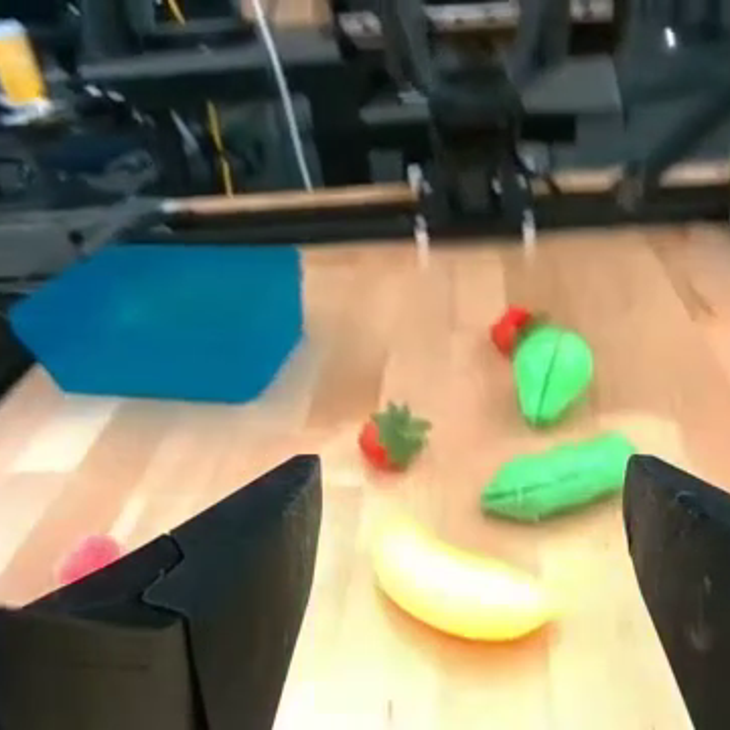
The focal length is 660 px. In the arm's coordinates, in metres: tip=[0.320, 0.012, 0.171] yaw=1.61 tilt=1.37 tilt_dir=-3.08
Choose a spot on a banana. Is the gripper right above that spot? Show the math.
Banana: at (459, 589)
Spot straight below the gripper: below the picture
Error right in the picture: about -0.007 m
Error up in the picture: about 0.108 m
Picture right, in the arm's axes = (cos(yaw), sin(yaw)) = (cos(1.61), sin(1.61)) = (-0.039, 0.999)
Picture up, in the arm's axes = (-sin(yaw), cos(yaw)) = (-0.999, -0.039)
Move = error right * picture right + error up * picture up = -0.007 * (-0.039, 0.999) + 0.108 * (-0.999, -0.039) = (-0.108, -0.011) m
New position = tip + move = (0.320, 0.012) + (-0.108, -0.011) = (0.212, 0.001) m
Length of the move = sqrt((-0.108)^2 + (-0.011)^2) = 0.109 m
Lined up (within 0.02 m)? 0.109 >= 0.02, so no
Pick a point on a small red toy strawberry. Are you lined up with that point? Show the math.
Small red toy strawberry: at (392, 439)
Spot straight below the gripper: below the picture
Error right in the picture: about -0.039 m
Error up in the picture: about 0.218 m
Picture right, in the arm's axes = (cos(yaw), sin(yaw)) = (cos(1.61), sin(1.61)) = (-0.039, 0.999)
Picture up, in the arm's axes = (-sin(yaw), cos(yaw)) = (-0.999, -0.039)
Move = error right * picture right + error up * picture up = -0.039 * (-0.039, 0.999) + 0.218 * (-0.999, -0.039) = (-0.216, -0.047) m
New position = tip + move = (0.320, 0.012) + (-0.216, -0.047) = (0.104, -0.035) m
Length of the move = sqrt((-0.216)^2 + (-0.047)^2) = 0.221 m
Lined up (within 0.02 m)? 0.221 >= 0.02, so no
